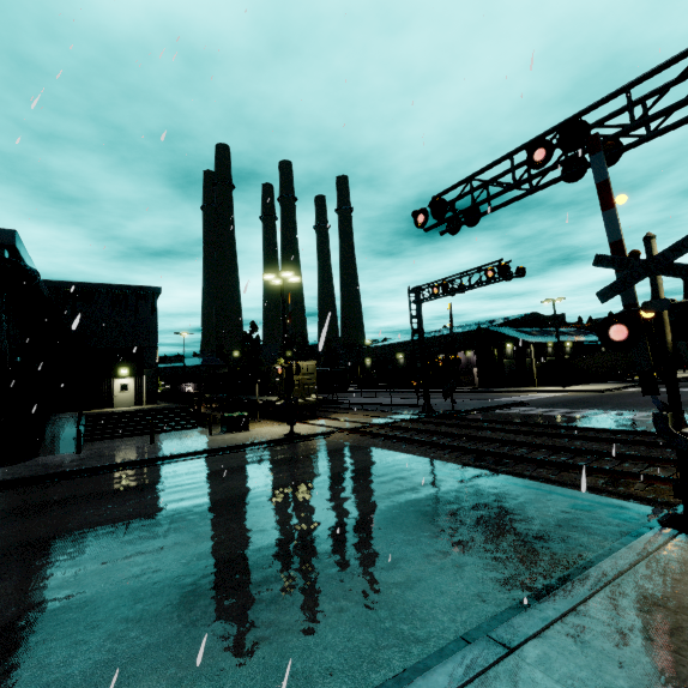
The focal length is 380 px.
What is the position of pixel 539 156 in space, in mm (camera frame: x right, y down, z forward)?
(4797, -4595, 9393)

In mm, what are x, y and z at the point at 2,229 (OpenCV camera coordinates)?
(-15627, -5226, 17136)

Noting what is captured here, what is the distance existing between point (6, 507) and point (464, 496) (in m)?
13.1

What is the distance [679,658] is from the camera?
3920mm

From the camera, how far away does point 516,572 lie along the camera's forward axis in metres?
6.17

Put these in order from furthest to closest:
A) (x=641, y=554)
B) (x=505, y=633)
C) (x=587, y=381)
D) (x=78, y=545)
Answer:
(x=587, y=381) > (x=78, y=545) > (x=641, y=554) > (x=505, y=633)

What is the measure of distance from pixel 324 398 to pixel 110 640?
4702 centimetres

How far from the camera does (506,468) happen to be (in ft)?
39.6

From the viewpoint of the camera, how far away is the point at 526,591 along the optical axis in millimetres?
5641

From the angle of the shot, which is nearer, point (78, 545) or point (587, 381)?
point (78, 545)

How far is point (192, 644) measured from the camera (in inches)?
193

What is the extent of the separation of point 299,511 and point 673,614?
7.02 meters

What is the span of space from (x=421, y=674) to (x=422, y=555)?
282 cm

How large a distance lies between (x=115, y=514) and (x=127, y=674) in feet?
21.8

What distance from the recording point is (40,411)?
2866 cm

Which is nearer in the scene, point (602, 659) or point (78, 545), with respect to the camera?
point (602, 659)

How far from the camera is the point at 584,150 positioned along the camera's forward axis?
8.89 metres

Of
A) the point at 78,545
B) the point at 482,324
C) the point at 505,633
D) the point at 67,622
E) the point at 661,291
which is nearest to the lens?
the point at 505,633

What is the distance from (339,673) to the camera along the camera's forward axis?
14.1 feet

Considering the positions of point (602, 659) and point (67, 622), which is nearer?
point (602, 659)

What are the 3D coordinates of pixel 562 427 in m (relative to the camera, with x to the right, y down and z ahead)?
(9.94, 3.80, 17.77)

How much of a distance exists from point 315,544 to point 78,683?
404 cm

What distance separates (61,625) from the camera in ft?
17.8
